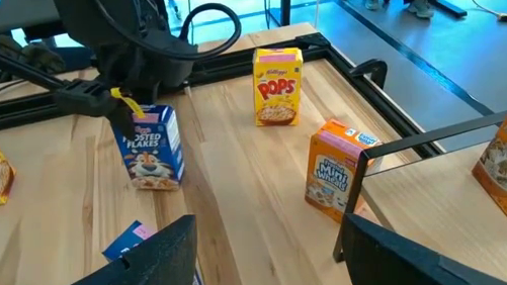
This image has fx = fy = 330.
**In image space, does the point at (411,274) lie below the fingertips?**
Yes.

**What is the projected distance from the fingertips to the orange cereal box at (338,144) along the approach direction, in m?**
Roughly 0.251 m.

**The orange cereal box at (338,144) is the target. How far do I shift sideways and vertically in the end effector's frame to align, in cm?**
9.4 cm right and 4.2 cm down.

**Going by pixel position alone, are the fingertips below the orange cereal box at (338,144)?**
Yes.

